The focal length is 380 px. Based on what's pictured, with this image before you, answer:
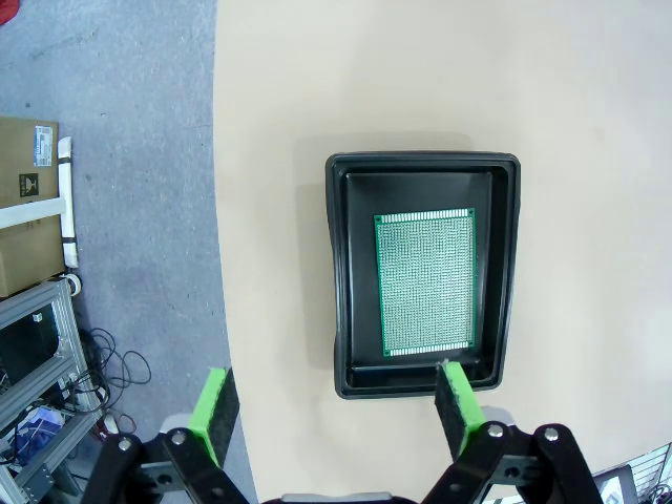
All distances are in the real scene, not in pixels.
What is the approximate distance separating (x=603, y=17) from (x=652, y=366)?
385mm

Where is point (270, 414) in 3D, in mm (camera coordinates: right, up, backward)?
(-62, -148, -332)

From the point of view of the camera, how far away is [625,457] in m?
0.352

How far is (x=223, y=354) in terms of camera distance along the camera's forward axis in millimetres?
1265

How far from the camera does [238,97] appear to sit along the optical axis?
0.879 ft

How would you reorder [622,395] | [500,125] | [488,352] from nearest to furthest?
1. [500,125]
2. [488,352]
3. [622,395]

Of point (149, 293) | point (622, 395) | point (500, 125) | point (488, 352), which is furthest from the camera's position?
point (149, 293)

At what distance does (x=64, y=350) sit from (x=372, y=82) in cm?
141.9

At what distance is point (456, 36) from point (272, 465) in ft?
1.420

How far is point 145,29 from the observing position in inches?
39.62

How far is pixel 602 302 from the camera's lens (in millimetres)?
301

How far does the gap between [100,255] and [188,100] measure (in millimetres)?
641

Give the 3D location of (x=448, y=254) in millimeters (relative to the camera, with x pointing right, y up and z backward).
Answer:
(89, 2, -291)

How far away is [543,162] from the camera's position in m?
0.274

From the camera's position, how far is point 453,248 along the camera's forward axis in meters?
0.290

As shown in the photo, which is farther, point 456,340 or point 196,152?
point 196,152

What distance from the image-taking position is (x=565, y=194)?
11.01 inches

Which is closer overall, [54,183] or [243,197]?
[243,197]

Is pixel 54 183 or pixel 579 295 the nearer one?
pixel 579 295

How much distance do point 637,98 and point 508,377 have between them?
301 millimetres

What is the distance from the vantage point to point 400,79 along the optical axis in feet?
0.864

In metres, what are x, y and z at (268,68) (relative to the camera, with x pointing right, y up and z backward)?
(-0.052, 0.144, -0.263)

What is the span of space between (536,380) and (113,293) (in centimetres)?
136.1
